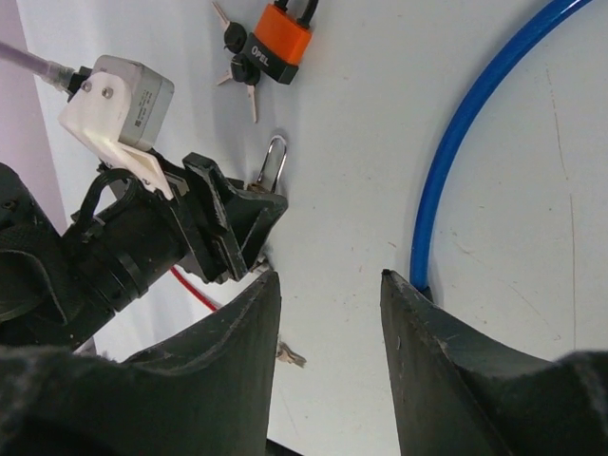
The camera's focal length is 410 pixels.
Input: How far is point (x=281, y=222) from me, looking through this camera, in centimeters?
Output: I'd estimate 37.0 centimeters.
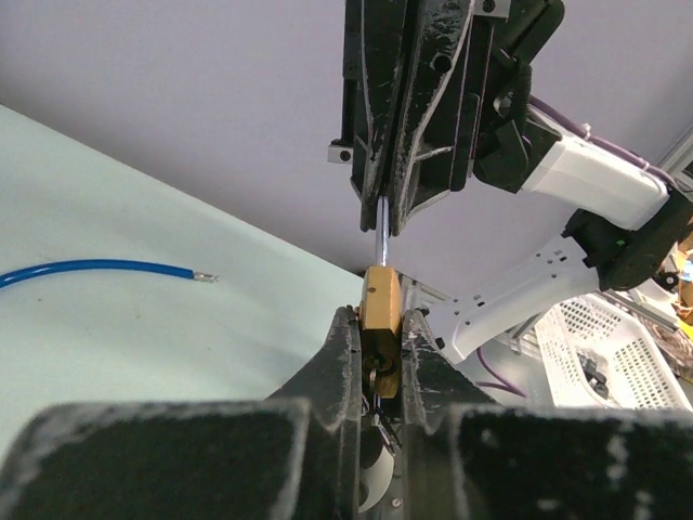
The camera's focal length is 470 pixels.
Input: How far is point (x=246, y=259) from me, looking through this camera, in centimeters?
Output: I'd estimate 73.9 centimeters.
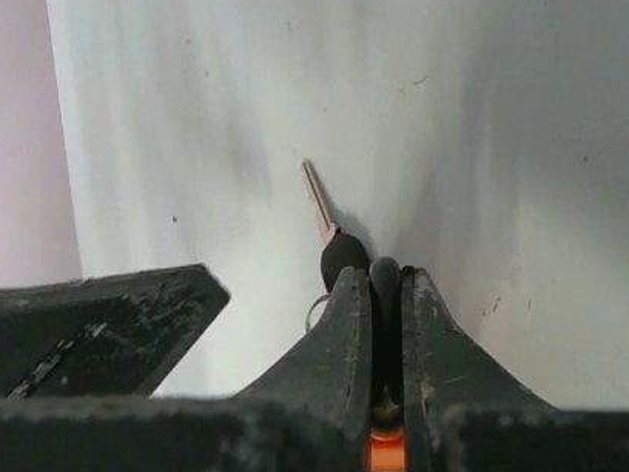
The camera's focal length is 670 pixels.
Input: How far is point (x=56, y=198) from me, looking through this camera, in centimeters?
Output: I'd estimate 63.0 centimeters.
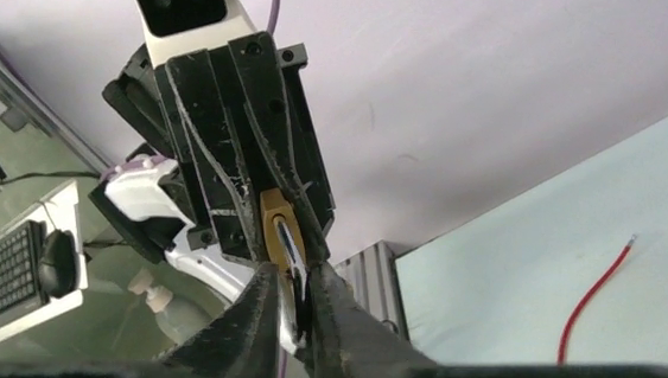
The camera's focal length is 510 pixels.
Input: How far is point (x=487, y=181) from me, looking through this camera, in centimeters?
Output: I'd estimate 86.0 centimeters.
